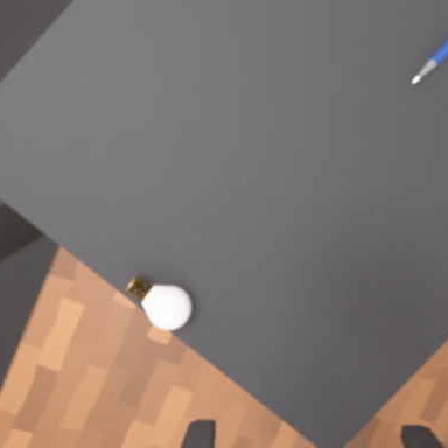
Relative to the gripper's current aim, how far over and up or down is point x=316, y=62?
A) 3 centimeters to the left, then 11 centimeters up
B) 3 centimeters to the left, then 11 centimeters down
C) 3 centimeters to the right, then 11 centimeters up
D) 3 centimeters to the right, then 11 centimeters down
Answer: C
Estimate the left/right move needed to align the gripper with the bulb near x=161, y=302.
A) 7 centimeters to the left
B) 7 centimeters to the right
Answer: A
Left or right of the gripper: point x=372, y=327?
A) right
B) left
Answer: A
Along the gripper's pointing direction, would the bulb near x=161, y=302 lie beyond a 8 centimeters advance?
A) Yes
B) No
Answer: A
